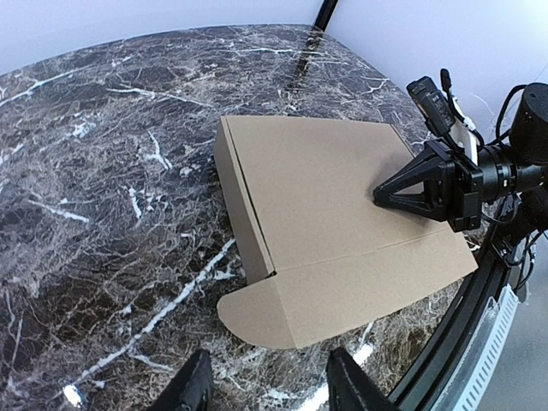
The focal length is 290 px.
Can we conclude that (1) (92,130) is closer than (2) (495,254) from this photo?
Yes

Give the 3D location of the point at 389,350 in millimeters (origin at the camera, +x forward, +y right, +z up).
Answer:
(269, 130, -153)

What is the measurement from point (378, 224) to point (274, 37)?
0.55 meters

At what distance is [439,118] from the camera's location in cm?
22.5

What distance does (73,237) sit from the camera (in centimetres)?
24.6

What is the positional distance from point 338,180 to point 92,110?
33.7 centimetres

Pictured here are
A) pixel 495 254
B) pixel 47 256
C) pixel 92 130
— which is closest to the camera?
pixel 47 256

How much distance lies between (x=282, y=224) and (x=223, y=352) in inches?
4.85

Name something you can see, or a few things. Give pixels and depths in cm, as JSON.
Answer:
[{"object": "paper box", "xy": [334, 223], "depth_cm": 26.5}]

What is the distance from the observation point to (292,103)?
468 millimetres

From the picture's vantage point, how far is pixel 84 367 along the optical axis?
187 millimetres

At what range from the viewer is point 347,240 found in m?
0.26

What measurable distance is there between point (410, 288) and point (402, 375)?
10.3 centimetres

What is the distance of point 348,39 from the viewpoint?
78.6cm

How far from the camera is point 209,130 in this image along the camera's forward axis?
1.237ft

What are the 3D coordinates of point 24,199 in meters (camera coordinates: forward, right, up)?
(0.248, -0.268, 0.007)

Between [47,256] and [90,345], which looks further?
[47,256]

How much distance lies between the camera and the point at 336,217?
269 millimetres
